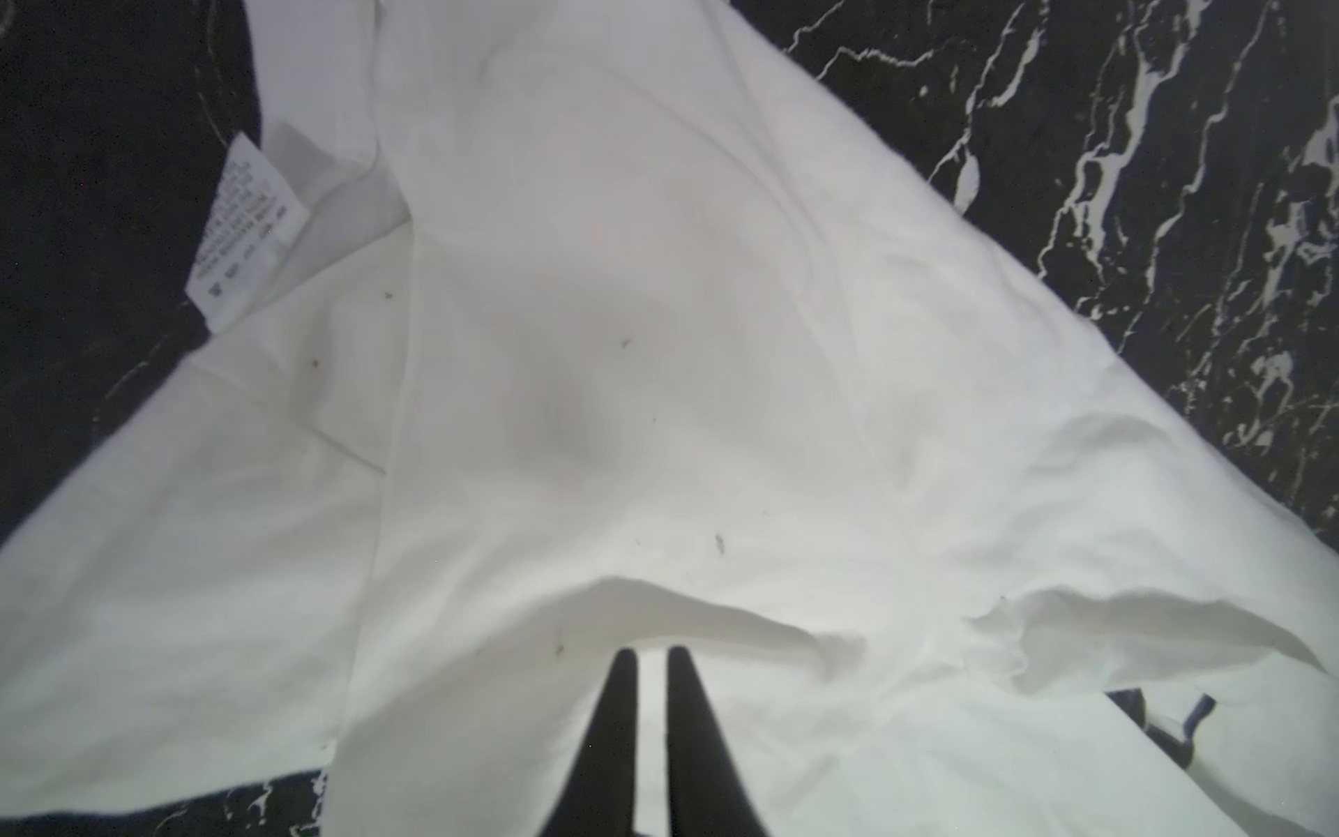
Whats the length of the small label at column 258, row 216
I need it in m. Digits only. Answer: 0.035
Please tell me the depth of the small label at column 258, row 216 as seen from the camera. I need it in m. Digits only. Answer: 0.102
